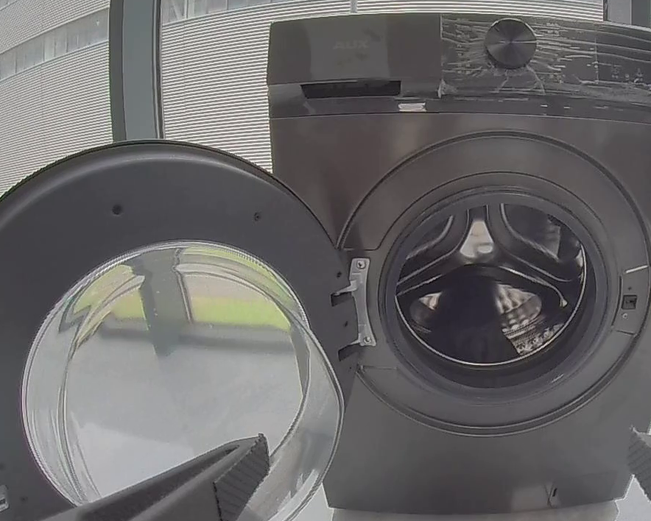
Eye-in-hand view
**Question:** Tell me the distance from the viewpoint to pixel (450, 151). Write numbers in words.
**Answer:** forty-three centimetres

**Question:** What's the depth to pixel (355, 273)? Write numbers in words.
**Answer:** fifty-two centimetres

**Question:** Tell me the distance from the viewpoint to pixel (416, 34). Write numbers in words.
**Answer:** forty centimetres

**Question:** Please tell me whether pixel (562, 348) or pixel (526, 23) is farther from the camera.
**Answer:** pixel (562, 348)

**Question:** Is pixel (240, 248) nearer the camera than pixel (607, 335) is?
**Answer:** yes

